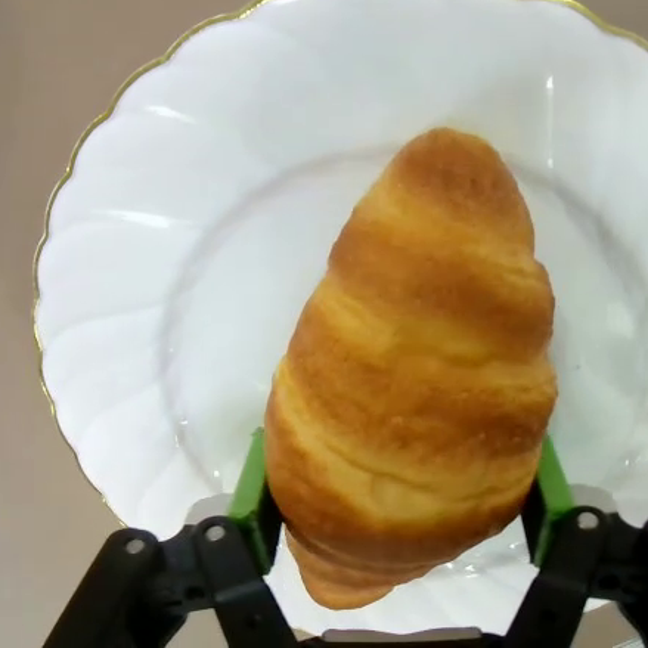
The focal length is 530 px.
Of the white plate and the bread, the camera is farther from the white plate.
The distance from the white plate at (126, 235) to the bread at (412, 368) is 82mm.
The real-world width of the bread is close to 53mm.
